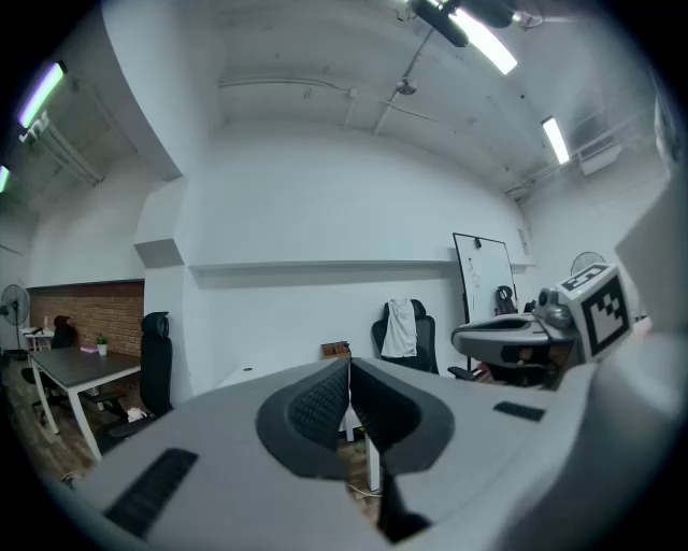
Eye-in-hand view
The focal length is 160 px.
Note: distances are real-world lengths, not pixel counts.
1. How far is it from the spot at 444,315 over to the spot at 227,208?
2.07 meters
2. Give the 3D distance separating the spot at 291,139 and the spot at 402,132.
1.20 meters
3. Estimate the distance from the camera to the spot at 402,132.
1.40 meters
